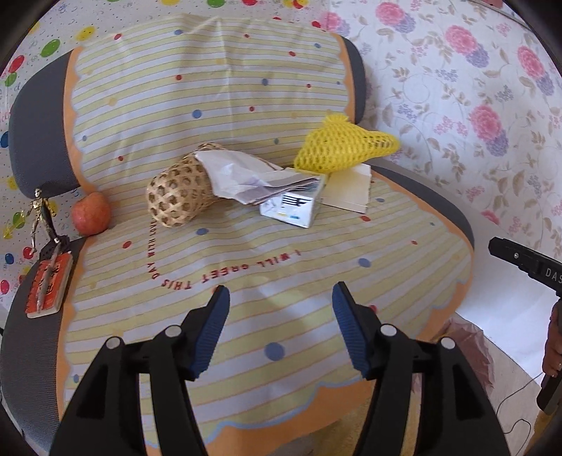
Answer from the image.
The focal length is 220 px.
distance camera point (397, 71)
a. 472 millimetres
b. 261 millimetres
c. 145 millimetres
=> a
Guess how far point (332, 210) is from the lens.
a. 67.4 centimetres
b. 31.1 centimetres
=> b
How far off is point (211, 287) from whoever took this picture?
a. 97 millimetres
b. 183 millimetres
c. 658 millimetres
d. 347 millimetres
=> b
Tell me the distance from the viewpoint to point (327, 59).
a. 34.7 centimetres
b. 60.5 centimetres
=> a
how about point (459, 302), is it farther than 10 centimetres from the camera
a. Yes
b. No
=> a
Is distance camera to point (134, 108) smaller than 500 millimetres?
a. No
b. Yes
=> b
